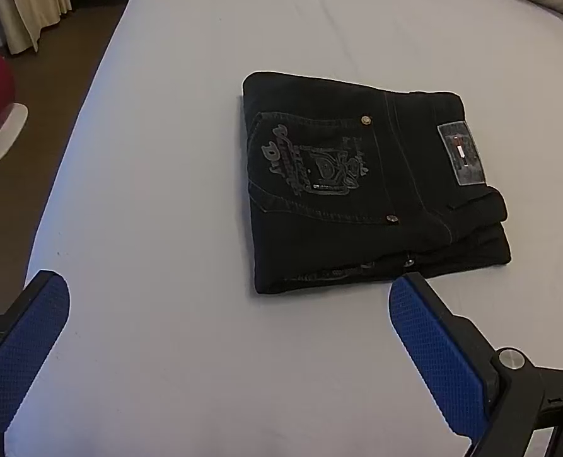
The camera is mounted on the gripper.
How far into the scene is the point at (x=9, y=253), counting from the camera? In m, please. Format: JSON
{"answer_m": 0.881}
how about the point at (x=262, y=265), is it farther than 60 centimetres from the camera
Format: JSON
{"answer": false}
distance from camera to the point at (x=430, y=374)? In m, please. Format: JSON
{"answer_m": 0.091}
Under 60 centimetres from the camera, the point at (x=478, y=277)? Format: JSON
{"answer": true}
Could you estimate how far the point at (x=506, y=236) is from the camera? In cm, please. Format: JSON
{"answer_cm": 34.6}
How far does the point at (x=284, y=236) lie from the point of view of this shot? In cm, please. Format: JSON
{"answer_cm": 32.1}
